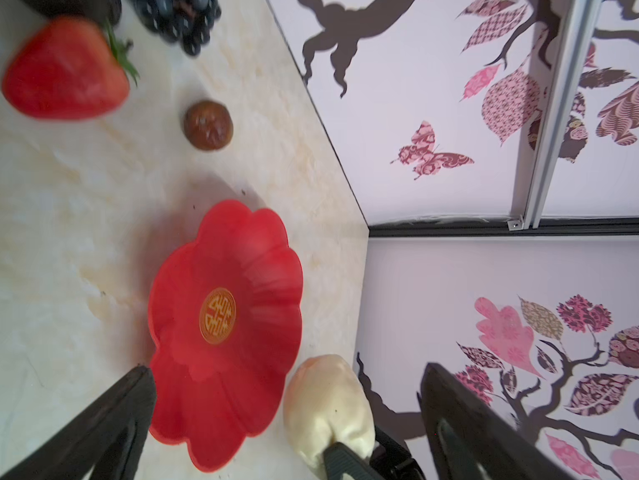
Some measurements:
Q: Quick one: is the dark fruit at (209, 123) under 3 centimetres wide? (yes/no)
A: No
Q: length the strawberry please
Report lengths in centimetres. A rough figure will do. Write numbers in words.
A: Nine centimetres
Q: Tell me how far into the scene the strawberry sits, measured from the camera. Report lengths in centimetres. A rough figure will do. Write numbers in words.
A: Nineteen centimetres
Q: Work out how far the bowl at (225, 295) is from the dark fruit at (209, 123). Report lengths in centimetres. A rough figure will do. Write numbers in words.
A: Nineteen centimetres
